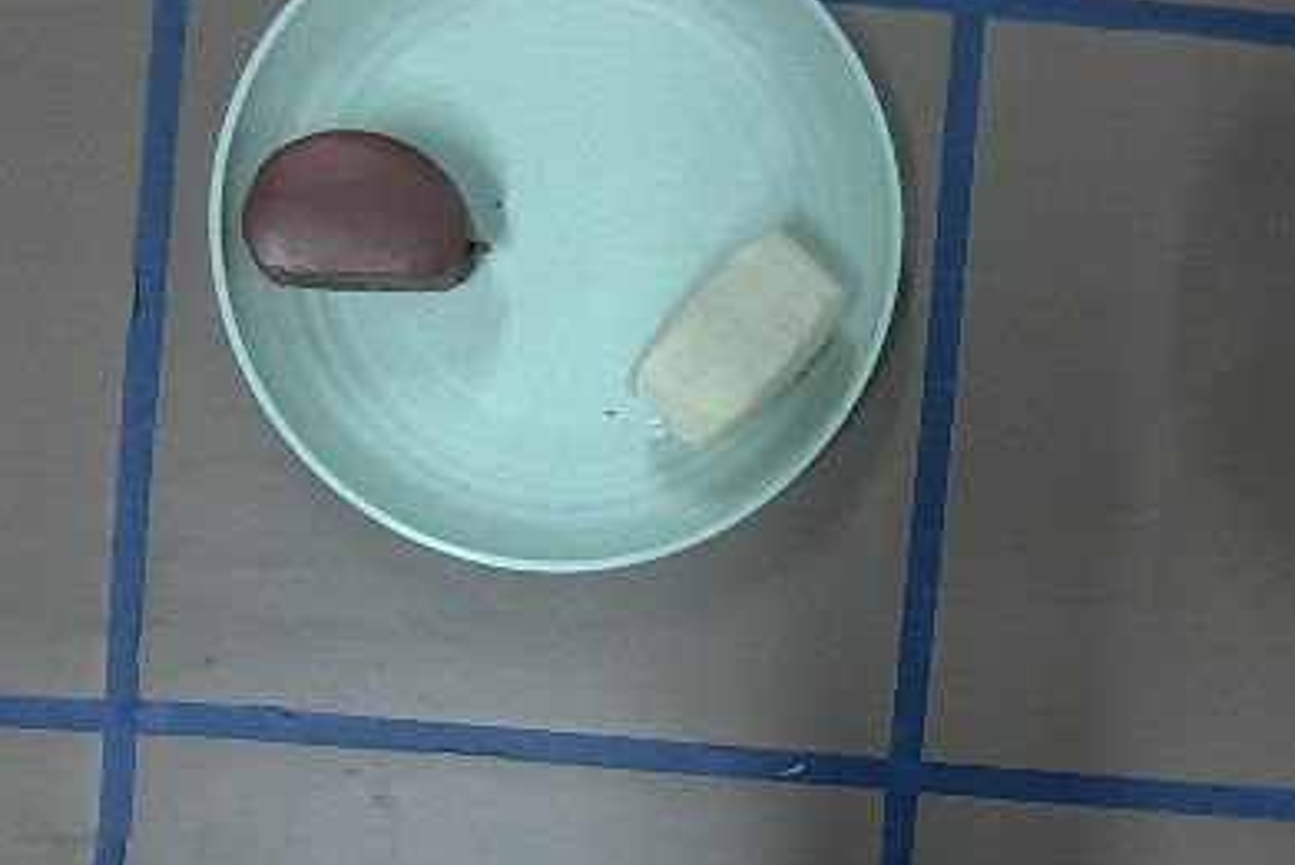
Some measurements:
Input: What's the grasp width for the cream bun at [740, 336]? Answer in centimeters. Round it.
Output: ~4 cm.
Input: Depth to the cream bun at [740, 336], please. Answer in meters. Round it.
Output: ~0.42 m.
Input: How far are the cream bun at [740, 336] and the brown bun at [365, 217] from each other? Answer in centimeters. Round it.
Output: ~11 cm.
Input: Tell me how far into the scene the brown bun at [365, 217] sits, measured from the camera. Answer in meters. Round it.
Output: ~0.43 m.
